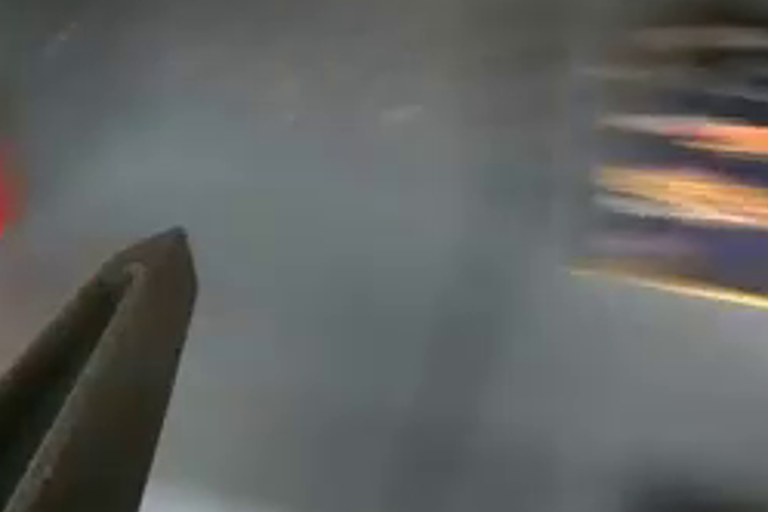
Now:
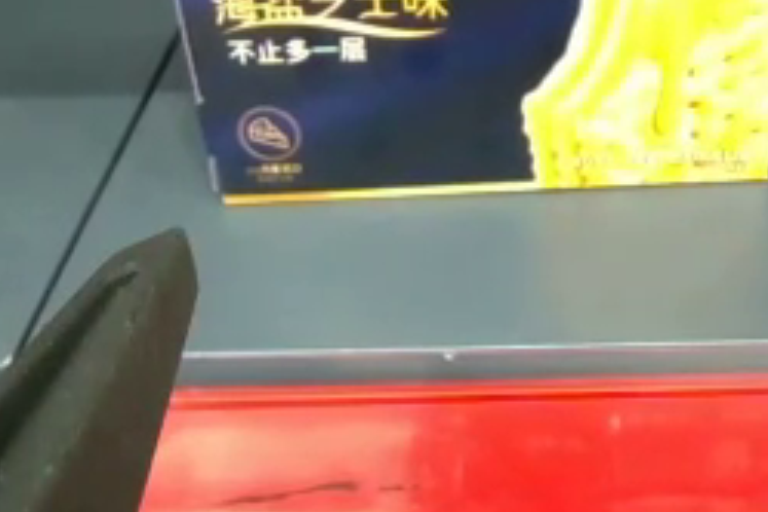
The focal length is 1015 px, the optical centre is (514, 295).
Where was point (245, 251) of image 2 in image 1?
out of view
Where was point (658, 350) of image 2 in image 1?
out of view
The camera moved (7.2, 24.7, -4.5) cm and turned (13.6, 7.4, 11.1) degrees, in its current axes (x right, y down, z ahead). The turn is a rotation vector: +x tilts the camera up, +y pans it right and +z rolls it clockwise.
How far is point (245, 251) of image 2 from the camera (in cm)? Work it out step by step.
Match in image 1: out of view, so can't triangulate
Estimated depth ≈ 28.1 cm
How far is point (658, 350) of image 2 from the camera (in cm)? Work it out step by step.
Match in image 1: out of view, so can't triangulate
Estimated depth ≈ 24.8 cm
